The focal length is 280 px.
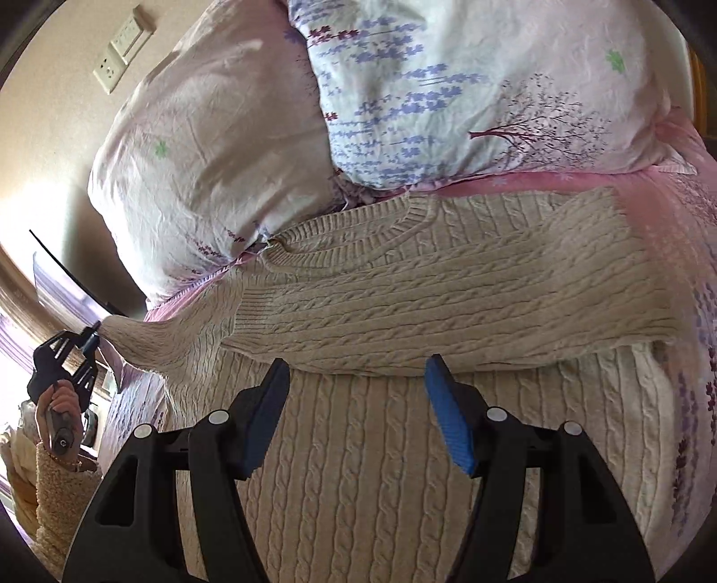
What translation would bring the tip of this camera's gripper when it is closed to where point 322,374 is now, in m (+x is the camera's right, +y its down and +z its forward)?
(-0.028, 0.027, 0.076)

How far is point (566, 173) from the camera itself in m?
0.199

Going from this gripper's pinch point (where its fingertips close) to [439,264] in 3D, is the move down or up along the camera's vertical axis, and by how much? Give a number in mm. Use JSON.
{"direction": "up", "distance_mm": 58}

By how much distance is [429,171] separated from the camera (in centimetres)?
24.8

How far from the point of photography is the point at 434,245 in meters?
0.227

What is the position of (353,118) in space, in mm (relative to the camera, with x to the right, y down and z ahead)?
(-4, -161, 222)

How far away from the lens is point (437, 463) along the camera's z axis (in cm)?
13.1

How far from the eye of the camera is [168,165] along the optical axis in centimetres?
25.2

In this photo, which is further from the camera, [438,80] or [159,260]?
[159,260]

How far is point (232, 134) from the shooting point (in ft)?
0.792

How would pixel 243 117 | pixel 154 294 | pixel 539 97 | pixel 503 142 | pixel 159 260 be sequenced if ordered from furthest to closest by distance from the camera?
pixel 154 294 > pixel 159 260 > pixel 243 117 > pixel 503 142 > pixel 539 97

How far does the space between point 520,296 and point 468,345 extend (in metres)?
0.050

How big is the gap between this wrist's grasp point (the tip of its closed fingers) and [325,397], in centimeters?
7.9

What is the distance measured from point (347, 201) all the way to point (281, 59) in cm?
18.6

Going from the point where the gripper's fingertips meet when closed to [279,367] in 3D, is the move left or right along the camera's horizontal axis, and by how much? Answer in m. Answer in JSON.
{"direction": "left", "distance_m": 0.032}

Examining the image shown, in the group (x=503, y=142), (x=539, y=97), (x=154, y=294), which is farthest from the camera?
(x=154, y=294)

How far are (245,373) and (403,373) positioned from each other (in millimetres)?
156

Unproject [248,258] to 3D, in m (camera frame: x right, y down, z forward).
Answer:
(-0.160, -0.048, 0.380)

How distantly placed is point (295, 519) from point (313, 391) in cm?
10.1

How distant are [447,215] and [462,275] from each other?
2.78 inches

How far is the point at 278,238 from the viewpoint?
0.344 metres

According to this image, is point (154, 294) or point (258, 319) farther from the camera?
point (154, 294)

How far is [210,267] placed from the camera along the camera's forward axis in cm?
38.8

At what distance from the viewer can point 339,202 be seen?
0.316m

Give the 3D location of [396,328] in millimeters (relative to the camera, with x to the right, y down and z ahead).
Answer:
(28, 27, 198)
